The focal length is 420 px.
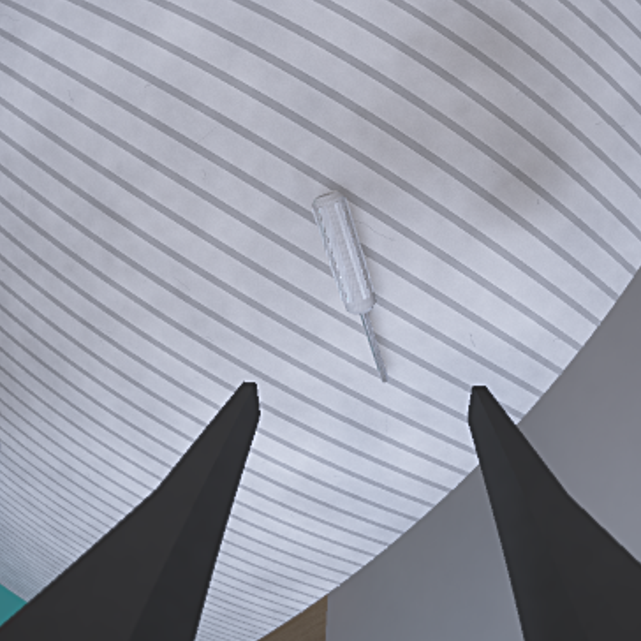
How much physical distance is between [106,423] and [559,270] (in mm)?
385

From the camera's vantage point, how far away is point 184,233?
26.5cm

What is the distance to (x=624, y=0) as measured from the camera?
169 millimetres

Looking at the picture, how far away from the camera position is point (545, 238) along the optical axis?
0.24 m

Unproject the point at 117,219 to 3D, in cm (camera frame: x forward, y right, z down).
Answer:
(26.6, -14.2, -6.6)

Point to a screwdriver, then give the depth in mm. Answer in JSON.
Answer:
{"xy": [347, 263], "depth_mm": 243}

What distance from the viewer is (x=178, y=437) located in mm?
339

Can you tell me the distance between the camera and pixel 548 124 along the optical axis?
0.21 m

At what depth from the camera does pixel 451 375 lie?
291mm

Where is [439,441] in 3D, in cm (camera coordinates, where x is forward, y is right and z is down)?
(31.7, 9.1, 9.7)

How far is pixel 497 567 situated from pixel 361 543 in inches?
16.49

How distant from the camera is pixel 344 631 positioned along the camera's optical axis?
2.964 feet

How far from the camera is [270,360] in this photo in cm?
29.8
